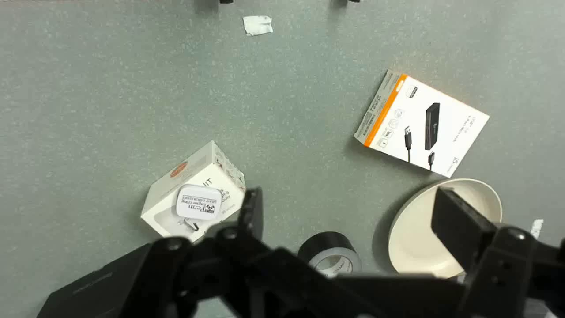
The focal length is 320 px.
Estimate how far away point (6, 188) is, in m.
0.499
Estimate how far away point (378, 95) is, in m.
0.541
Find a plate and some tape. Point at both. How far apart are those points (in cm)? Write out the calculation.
Plate: pixel (418, 254), depth ≈ 71.5 cm
Tape: pixel (326, 251), depth ≈ 60.3 cm
Offset in the image plane ≈ 22.1 cm
Depth offset = 71.5 - 60.3 = 11.2 cm
Distance = √(offset in the image plane² + depth offset²) = √(22.1² + 11.2²) = 24.8 cm
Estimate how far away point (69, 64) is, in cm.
44.5
